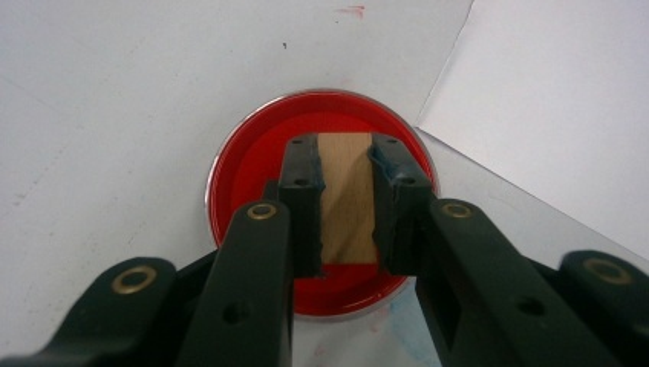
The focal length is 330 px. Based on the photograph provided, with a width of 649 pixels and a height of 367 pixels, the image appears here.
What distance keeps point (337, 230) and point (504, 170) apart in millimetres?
72

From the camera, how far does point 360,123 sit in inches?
4.63

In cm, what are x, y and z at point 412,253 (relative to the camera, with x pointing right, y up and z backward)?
(2.3, -1.8, -8.6)

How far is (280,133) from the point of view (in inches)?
4.63

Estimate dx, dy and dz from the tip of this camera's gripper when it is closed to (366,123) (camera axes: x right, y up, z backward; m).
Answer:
(0.010, 0.017, -0.010)

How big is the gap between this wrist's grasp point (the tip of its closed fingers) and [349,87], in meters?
0.04

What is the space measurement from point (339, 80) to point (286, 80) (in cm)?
2.1

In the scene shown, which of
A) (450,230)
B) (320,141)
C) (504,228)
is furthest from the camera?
(504,228)

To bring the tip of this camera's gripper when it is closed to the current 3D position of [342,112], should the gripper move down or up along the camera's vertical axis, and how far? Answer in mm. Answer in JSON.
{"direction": "up", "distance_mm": 21}

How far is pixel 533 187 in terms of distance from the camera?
124mm

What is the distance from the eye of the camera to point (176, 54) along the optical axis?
0.455 feet

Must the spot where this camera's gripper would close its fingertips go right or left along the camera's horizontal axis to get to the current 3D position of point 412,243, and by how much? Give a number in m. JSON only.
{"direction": "right", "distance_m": 0.018}

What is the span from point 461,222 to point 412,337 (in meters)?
0.06

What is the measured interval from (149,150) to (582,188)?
0.17 meters

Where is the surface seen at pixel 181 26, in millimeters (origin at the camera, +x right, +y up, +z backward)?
(-61, 67, -141)

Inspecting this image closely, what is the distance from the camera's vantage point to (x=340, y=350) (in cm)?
11.5

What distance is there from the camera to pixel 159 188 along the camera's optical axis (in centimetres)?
12.8

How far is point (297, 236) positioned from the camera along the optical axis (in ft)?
0.27

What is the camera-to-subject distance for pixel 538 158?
126mm

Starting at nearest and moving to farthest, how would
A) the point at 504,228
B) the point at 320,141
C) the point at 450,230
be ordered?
the point at 450,230
the point at 320,141
the point at 504,228

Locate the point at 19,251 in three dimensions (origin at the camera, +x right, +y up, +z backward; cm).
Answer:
(-11.5, -2.5, -12.4)

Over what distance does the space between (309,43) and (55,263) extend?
0.426ft

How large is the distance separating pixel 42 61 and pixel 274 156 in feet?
0.37

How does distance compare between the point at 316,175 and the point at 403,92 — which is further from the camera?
the point at 403,92

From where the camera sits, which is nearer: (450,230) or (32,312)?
(450,230)

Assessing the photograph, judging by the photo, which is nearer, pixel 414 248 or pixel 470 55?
pixel 414 248

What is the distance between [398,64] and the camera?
0.14 metres
